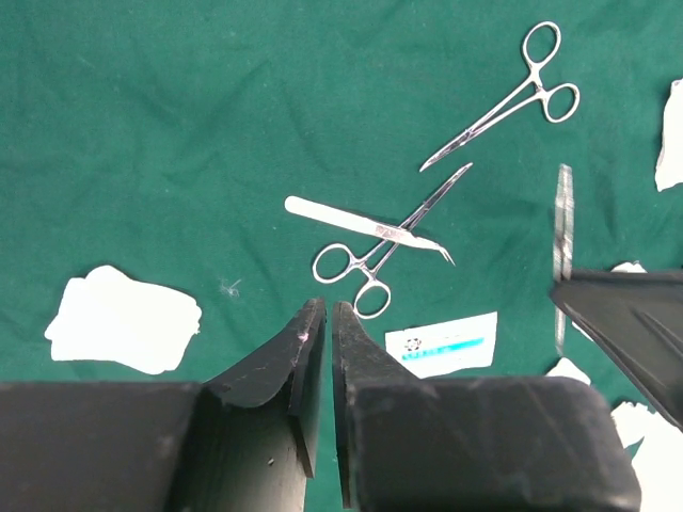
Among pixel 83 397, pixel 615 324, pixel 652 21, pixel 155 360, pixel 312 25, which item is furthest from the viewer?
pixel 652 21

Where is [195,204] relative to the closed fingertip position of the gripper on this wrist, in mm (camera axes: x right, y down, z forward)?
(-79, -49, 87)

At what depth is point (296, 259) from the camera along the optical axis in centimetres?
26.5

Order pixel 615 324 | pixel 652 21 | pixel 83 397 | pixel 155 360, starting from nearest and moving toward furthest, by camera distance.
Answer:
pixel 83 397, pixel 615 324, pixel 155 360, pixel 652 21

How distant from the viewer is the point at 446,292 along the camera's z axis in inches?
12.02

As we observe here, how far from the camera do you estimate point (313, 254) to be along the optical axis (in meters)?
0.267

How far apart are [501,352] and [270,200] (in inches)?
8.79

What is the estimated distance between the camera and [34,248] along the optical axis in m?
0.220

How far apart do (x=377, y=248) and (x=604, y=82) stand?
7.64 inches

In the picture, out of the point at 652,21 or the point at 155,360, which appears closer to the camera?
the point at 155,360

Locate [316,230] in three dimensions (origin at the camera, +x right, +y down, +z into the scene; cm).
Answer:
(-1.8, -1.9, 26.3)

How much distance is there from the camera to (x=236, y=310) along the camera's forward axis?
0.264 metres

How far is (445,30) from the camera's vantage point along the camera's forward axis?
9.57 inches

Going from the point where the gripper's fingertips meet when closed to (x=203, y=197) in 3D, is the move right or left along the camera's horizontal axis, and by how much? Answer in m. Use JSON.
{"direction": "left", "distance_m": 0.074}

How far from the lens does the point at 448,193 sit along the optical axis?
0.279 m

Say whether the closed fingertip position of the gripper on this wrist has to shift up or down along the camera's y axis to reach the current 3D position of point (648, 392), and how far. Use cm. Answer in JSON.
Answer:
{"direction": "down", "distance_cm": 4.5}

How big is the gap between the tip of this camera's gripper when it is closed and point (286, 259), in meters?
0.119

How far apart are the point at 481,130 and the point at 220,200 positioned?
6.73 inches

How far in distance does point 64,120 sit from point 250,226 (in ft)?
0.349

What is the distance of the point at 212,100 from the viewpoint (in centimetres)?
22.2

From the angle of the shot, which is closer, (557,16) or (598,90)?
(557,16)

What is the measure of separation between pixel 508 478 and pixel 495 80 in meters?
0.280

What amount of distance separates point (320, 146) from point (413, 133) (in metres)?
0.060

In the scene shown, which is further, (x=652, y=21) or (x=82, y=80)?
(x=652, y=21)

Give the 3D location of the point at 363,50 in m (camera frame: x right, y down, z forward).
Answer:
(0.011, -0.119, 0.234)

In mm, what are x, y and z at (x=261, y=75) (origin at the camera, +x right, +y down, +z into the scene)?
(-45, -101, 224)

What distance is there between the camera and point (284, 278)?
0.267 meters
